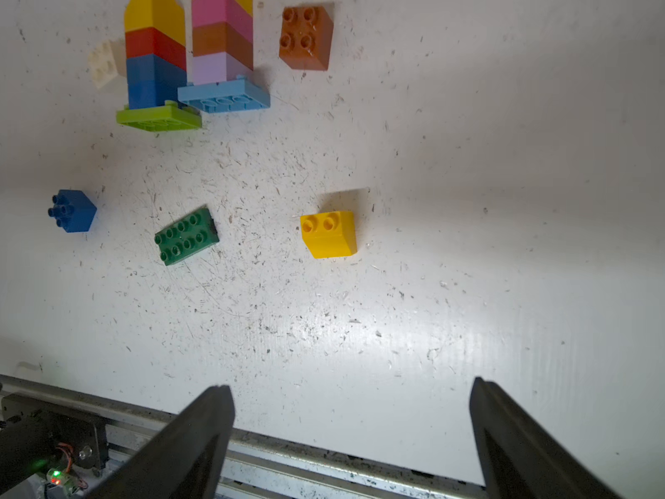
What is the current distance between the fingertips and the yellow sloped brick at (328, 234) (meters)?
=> around 0.12 m
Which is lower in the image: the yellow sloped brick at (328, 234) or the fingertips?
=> the fingertips
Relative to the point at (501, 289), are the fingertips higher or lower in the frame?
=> lower
